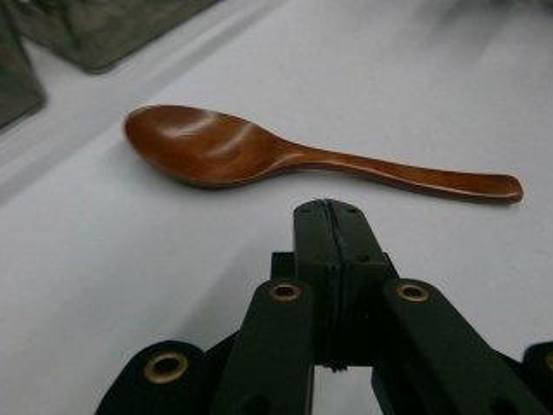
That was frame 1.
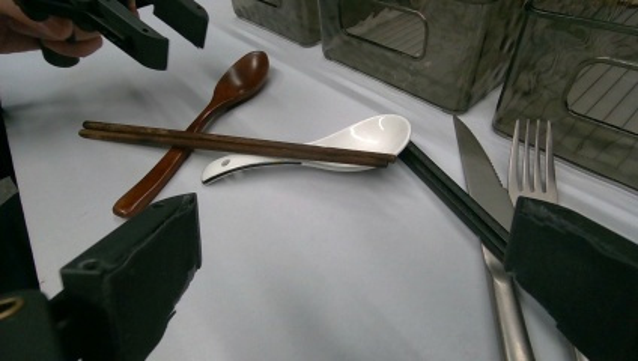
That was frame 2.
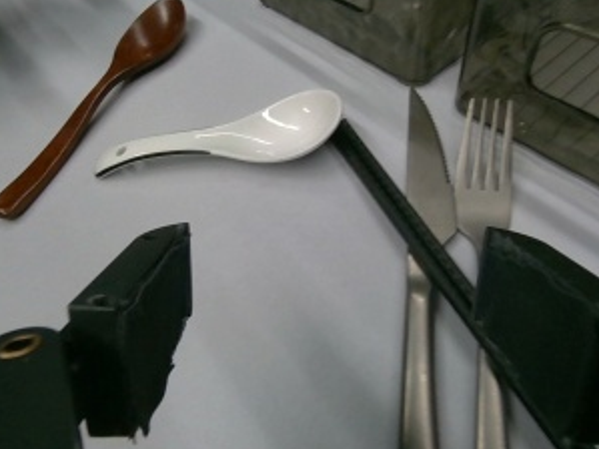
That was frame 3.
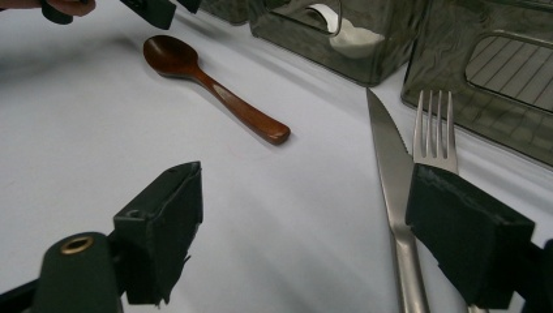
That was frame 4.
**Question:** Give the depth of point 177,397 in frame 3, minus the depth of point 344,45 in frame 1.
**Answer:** -78 mm

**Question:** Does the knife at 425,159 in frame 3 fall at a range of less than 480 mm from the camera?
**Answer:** Yes

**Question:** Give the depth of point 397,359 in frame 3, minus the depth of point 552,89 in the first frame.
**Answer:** -76 mm

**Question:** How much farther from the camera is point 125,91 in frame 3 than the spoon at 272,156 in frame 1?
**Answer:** 107 mm

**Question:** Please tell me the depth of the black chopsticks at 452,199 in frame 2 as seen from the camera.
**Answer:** Around 175 mm

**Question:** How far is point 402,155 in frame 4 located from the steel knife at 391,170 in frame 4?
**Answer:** Around 13 mm

